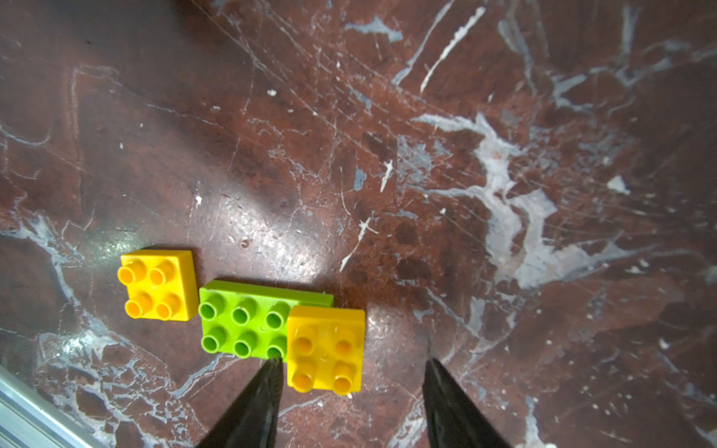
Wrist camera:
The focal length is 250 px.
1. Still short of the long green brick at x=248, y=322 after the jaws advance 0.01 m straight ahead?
yep
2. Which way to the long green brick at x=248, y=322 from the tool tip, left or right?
left
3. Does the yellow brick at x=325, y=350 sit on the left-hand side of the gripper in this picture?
yep
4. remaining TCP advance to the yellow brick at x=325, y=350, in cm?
0.7
